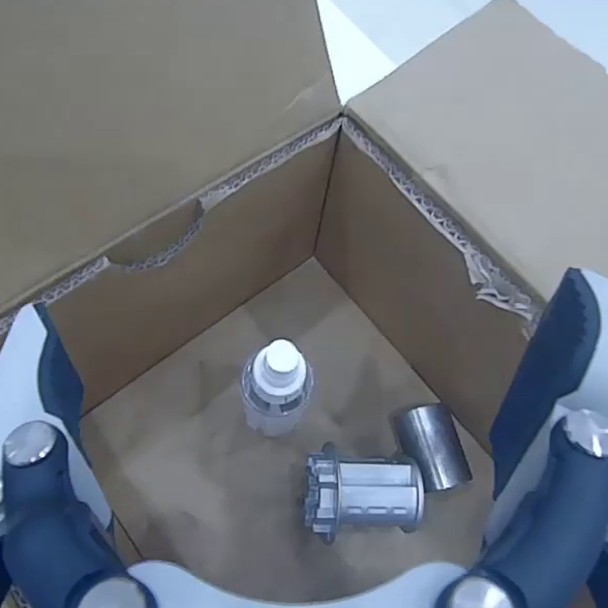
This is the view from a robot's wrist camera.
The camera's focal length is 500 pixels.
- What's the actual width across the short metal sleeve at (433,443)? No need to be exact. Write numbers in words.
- Thirty-six millimetres.
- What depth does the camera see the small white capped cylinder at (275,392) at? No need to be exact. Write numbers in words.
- Two hundred forty-four millimetres.
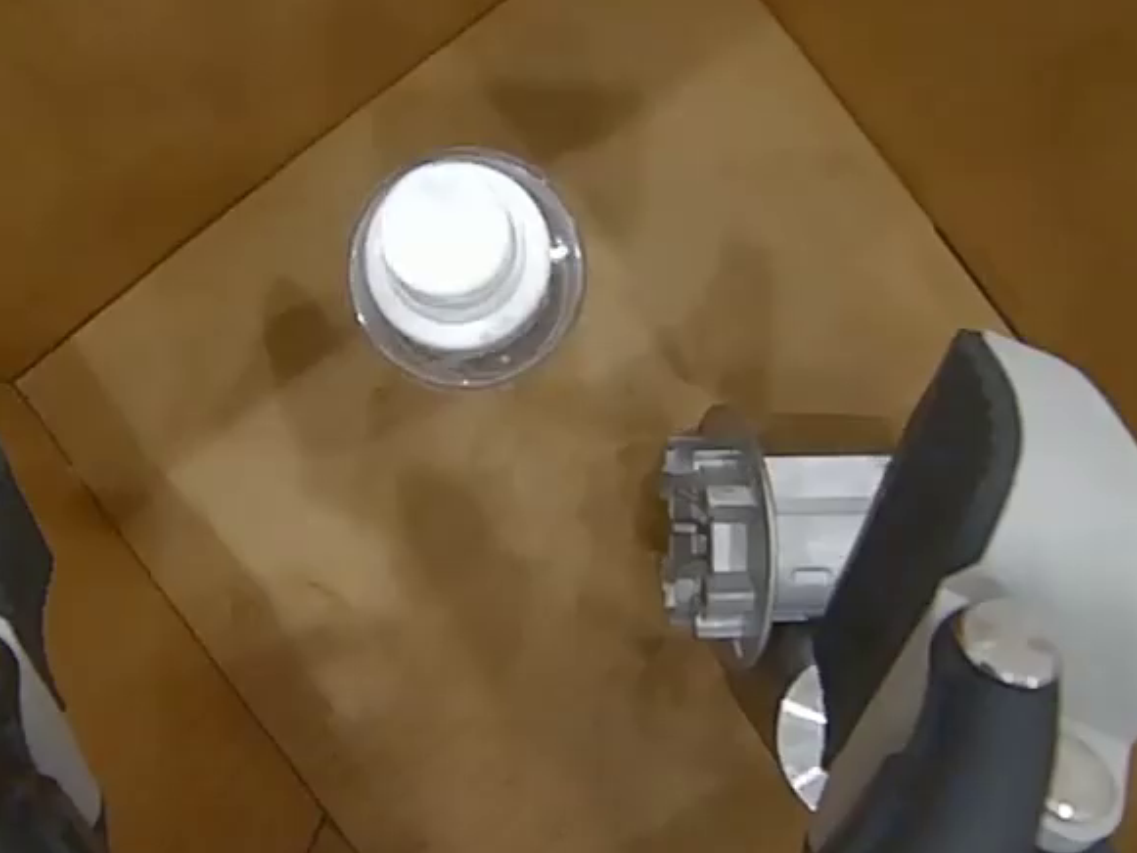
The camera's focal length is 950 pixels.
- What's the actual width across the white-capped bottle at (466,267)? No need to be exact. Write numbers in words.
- Sixty-two millimetres.
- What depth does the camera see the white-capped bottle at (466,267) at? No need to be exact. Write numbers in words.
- Two hundred forty-eight millimetres.
